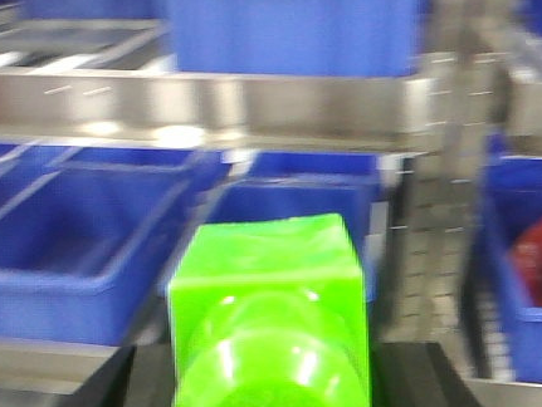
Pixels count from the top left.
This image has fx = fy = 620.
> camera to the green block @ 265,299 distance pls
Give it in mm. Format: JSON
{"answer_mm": 105}
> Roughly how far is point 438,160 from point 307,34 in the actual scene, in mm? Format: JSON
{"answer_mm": 277}
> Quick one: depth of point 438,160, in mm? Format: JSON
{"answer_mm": 930}
